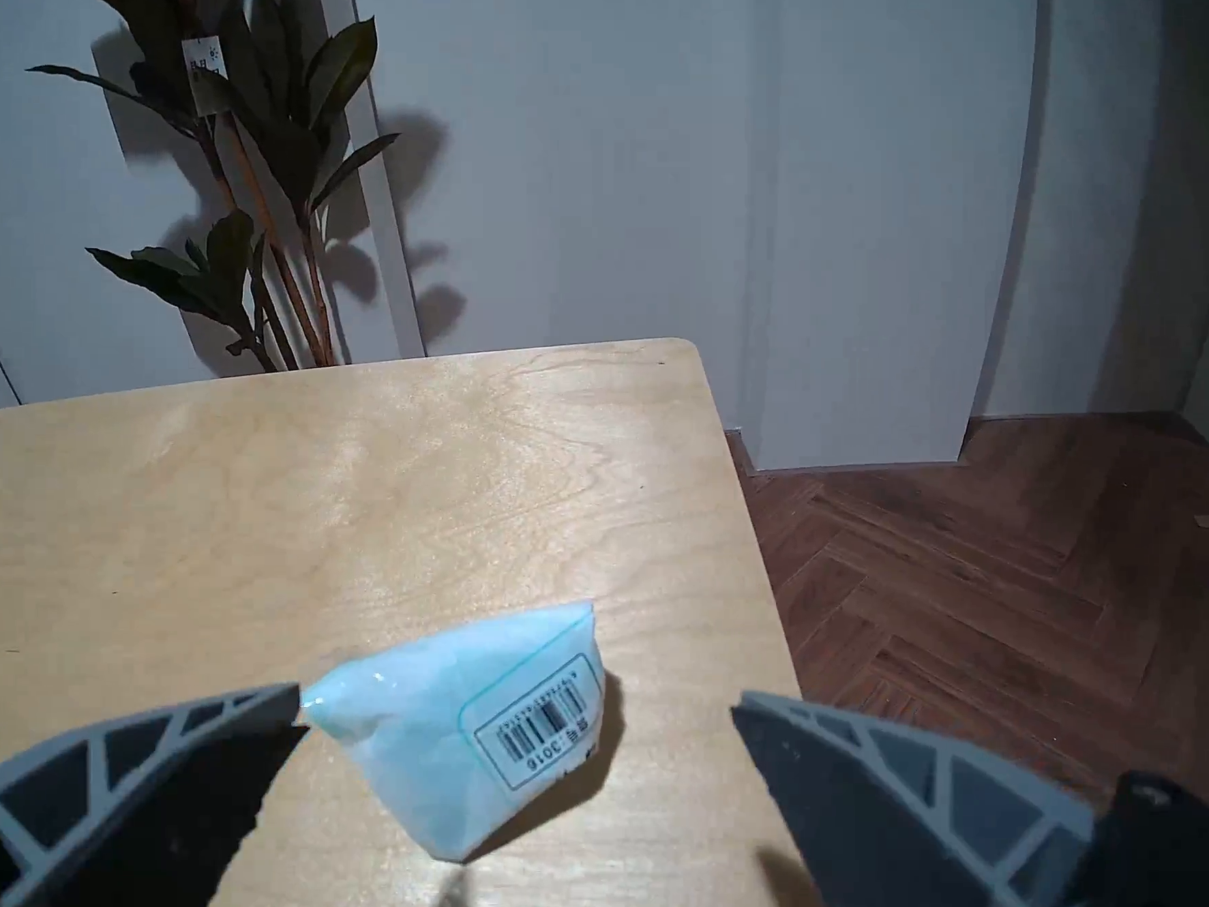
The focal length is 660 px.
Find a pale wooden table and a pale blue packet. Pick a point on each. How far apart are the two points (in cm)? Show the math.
Pale wooden table: pixel (184, 515), depth ~ 33.6 cm
Pale blue packet: pixel (468, 722), depth ~ 16.8 cm
Offset in the image plane ~ 16.9 cm
Depth offset = 33.6 - 16.8 = 16.8 cm
Total distance = sqrt(offset in the image plane**2 + depth offset**2) = sqrt(16.9**2 + 16.8**2) = 23.8 cm
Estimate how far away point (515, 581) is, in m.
0.266
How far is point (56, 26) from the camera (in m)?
1.225
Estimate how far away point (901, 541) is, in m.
1.306
